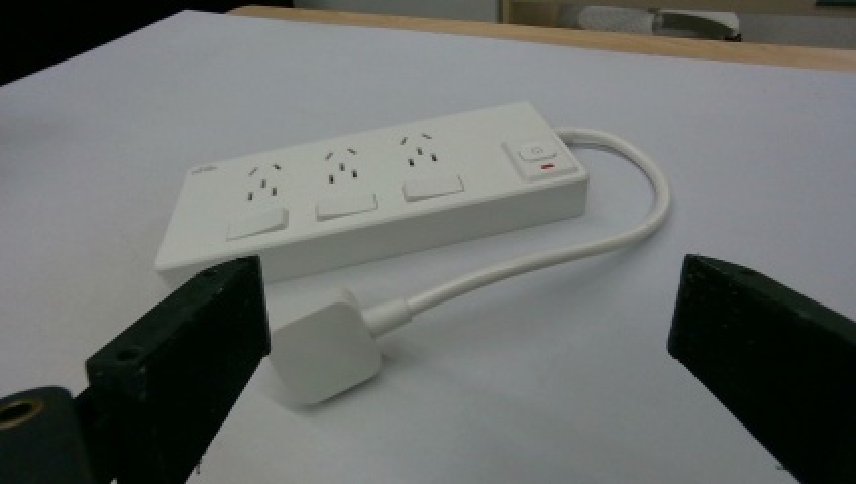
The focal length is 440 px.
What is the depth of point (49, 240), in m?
0.264
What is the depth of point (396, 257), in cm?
22.2
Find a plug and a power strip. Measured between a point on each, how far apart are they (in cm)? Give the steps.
Plug: pixel (326, 351), depth ≈ 15.9 cm
Power strip: pixel (332, 204), depth ≈ 21.7 cm
Offset in the image plane ≈ 5.9 cm
Depth offset = 21.7 - 15.9 = 5.8 cm
Distance = sqrt(offset in the image plane^2 + depth offset^2) = sqrt(5.9^2 + 5.8^2) = 8.3 cm
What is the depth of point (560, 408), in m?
0.157
